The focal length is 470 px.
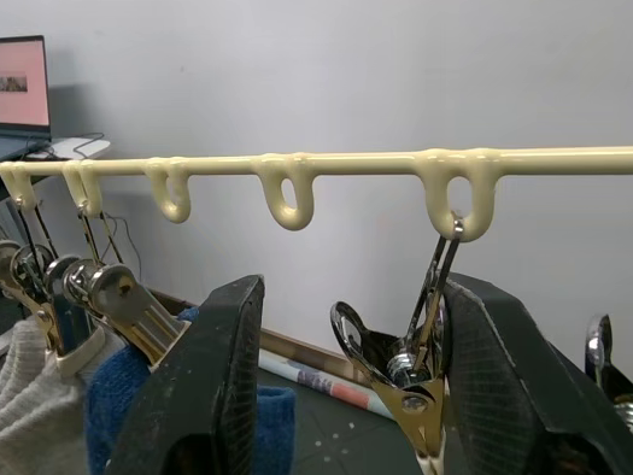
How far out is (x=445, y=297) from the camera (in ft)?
0.318

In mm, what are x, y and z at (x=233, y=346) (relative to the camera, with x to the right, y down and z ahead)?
(-13, 17, 72)

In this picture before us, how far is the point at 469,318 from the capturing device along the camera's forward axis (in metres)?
0.083

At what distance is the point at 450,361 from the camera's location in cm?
9.3

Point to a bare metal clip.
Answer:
[409,373]

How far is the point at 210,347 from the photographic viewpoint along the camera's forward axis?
2.85 inches

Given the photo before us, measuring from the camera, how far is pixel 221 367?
68 mm

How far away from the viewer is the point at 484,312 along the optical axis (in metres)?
0.078

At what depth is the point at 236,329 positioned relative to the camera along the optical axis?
0.076m

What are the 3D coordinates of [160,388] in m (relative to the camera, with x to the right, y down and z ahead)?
(-0.022, 0.022, 0.066)

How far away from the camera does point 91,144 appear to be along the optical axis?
100.0cm
